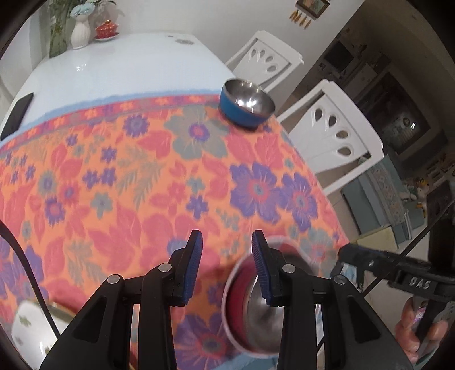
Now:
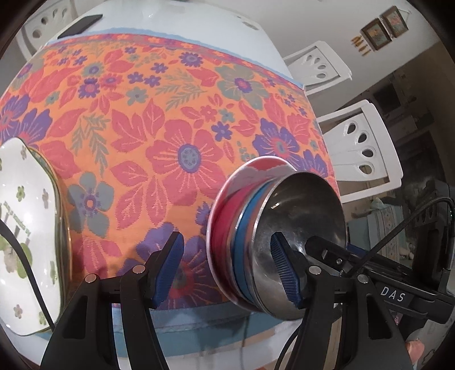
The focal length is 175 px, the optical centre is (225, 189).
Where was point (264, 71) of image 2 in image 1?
[215, 99]
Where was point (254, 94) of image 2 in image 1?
[214, 138]
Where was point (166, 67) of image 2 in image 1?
[114, 149]
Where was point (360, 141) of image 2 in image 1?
[330, 124]
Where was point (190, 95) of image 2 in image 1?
[152, 178]
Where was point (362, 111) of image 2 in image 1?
[324, 93]
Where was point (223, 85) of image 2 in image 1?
[179, 144]
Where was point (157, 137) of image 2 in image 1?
[142, 244]
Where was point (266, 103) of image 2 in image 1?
[229, 142]
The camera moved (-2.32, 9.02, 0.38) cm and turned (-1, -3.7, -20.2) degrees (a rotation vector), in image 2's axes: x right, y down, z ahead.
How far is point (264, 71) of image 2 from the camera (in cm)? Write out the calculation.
Match in image 1: (215, 99)
Lens distortion: too large to triangulate
Estimated depth ≈ 36.4 cm
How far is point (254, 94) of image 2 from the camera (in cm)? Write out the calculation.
Match in image 1: (214, 138)
Lens distortion: too large to triangulate
Estimated depth ≈ 30.5 cm
